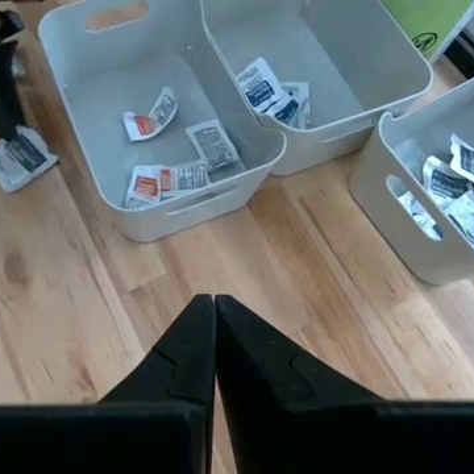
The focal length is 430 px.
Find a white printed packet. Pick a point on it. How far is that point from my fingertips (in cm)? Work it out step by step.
Where the fingertips would meet: pixel (218, 309), depth: about 10.9 cm
White printed packet: pixel (206, 133), depth: about 38.7 cm
Ahead = object depth - fingertip depth = 38.7 - 10.9 = 27.8 cm
Right of the fingertips: about 1.6 cm
Down from the fingertips: about -11.2 cm
Total distance = sqrt(ahead^2 + right^2 + down^2) = sqrt(27.8^2 + 1.6^2 + (-11.2)^2) = 30.0 cm
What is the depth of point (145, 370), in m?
0.07
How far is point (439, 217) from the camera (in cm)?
28.9
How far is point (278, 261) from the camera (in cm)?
35.3
